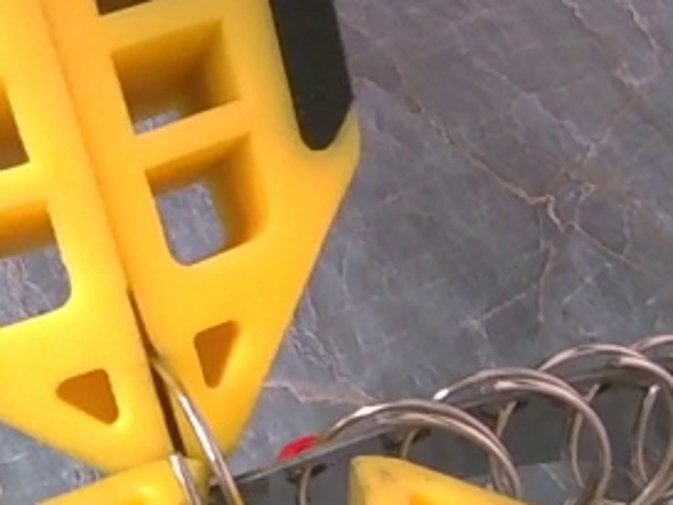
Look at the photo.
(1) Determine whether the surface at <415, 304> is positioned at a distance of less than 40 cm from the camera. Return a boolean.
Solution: true
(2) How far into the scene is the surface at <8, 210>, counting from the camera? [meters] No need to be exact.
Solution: ~0.08 m
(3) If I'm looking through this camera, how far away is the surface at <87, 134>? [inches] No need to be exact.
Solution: ~3 in
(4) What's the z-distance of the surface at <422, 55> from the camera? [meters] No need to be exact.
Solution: ~0.36 m
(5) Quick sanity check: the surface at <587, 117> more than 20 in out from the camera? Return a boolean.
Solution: false
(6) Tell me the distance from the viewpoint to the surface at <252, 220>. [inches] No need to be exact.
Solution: ~4 in
